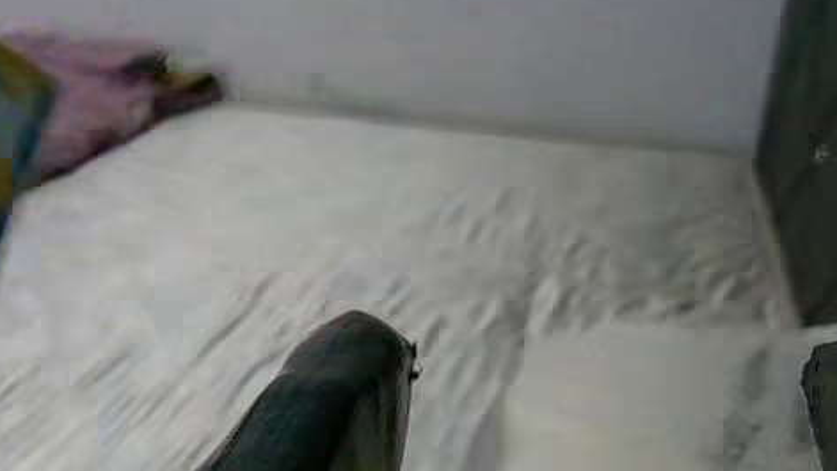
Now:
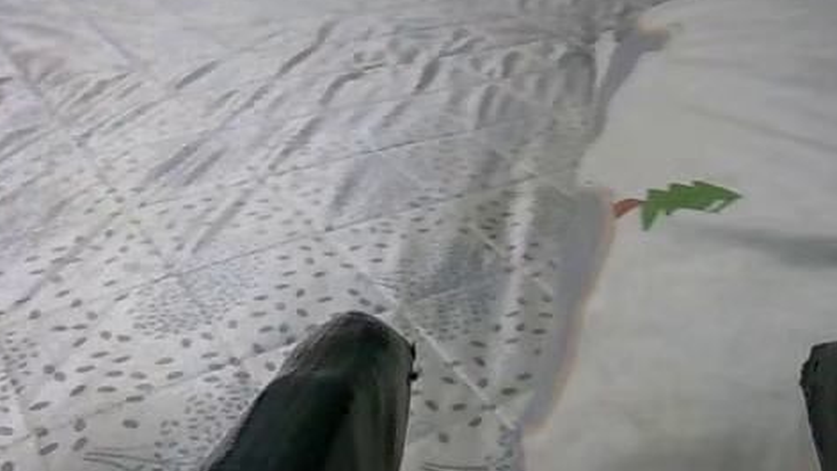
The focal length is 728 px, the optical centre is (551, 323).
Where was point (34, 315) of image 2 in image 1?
out of view
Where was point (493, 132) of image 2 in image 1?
hidden
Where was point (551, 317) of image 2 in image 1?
out of view
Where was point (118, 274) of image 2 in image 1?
out of view
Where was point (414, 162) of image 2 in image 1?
out of view
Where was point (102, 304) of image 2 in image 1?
out of view
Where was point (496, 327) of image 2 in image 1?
out of view
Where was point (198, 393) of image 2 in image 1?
out of view
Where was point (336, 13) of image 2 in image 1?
[282, 259]
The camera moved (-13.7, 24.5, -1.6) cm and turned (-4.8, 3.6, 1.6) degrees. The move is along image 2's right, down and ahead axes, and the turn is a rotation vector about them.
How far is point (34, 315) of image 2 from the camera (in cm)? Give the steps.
Same point in image 1: out of view, so can't triangulate
Depth ≈ 42.8 cm
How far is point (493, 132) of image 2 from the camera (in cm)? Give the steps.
Same point in image 1: hidden, so can't triangulate
Depth ≈ 68.0 cm
